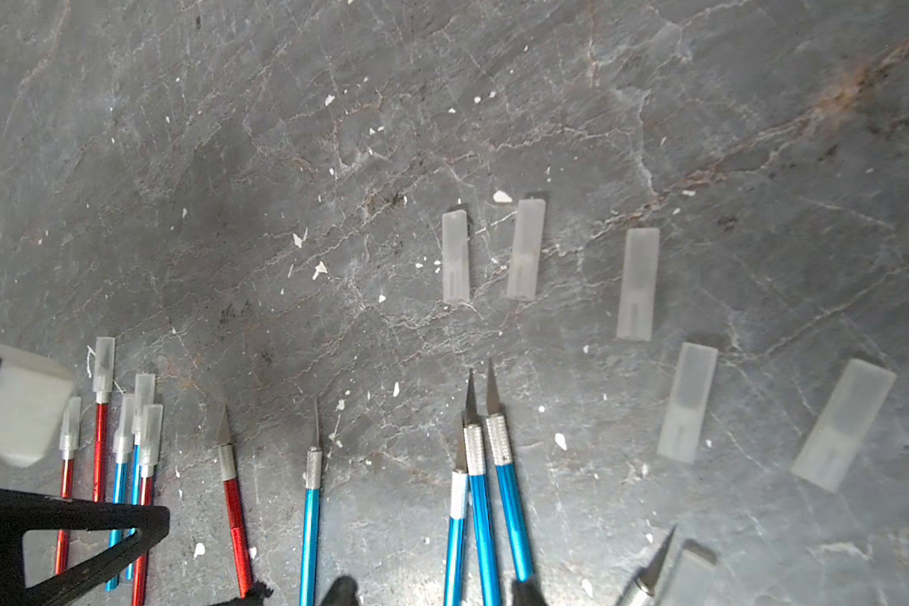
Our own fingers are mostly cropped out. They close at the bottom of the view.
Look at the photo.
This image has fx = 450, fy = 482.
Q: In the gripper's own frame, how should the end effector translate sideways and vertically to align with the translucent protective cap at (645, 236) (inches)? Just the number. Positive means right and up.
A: (3.1, 1.7)
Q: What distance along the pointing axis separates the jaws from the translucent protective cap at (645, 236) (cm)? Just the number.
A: 11.3
